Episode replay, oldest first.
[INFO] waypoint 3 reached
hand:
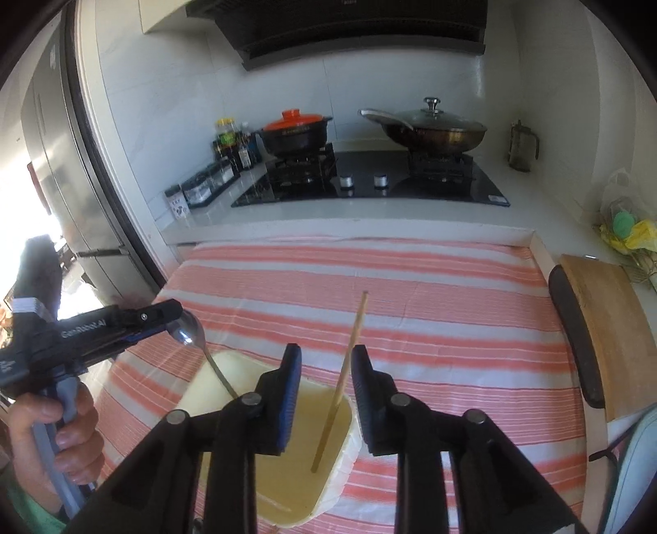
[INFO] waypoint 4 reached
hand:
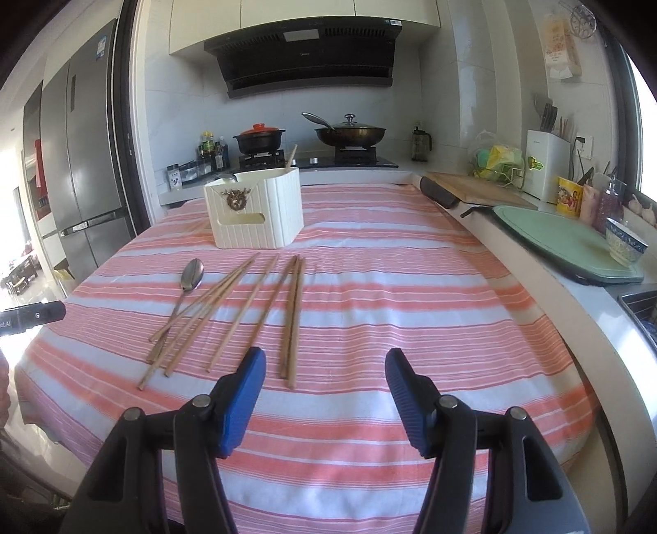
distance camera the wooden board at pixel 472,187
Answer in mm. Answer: 520 mm
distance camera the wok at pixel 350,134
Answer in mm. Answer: 895 mm
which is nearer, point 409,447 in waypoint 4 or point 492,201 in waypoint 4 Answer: point 409,447 in waypoint 4
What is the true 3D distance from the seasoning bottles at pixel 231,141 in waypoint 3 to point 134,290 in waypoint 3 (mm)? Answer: 778 mm
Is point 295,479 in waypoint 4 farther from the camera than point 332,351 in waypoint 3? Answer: no
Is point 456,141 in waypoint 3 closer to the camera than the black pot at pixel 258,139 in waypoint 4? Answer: yes
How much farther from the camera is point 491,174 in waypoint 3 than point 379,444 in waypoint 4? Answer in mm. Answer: 467 mm
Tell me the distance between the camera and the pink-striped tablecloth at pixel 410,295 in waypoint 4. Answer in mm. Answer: 300 mm
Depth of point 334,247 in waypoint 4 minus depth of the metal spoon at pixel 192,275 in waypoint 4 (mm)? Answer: 75 mm
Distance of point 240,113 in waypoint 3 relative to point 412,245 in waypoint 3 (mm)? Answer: 942 mm
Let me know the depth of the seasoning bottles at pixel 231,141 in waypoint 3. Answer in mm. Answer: 861 mm
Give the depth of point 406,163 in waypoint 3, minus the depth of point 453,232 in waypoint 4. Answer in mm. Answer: 250 mm
